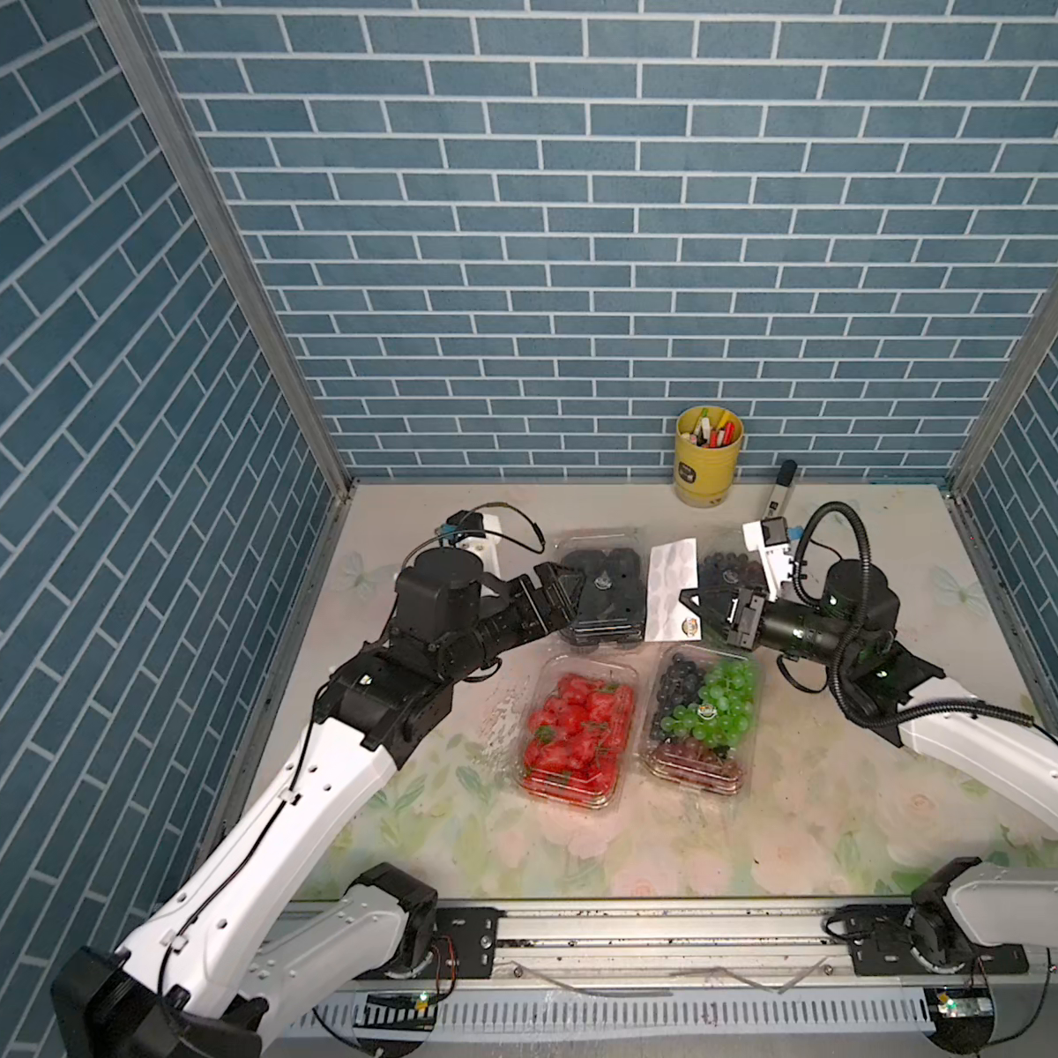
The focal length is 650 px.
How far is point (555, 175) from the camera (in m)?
0.849
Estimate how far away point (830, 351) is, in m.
1.063
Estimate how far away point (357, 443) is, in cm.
120.9
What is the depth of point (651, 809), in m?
0.853
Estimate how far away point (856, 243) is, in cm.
92.1
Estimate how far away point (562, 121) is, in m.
0.802
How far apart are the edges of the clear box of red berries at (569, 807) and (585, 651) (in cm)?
22.2
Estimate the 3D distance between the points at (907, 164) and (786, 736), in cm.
78.4
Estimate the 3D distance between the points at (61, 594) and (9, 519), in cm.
9.3
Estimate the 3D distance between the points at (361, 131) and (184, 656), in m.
0.700
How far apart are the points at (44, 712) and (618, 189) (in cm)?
87.3
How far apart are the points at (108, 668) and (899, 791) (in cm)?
96.7
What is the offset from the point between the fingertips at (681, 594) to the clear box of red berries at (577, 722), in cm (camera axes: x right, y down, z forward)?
-13.1, 18.1, 11.4
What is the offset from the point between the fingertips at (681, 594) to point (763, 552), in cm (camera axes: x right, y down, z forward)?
8.5, -5.0, -4.7
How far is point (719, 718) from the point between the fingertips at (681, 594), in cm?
20.3
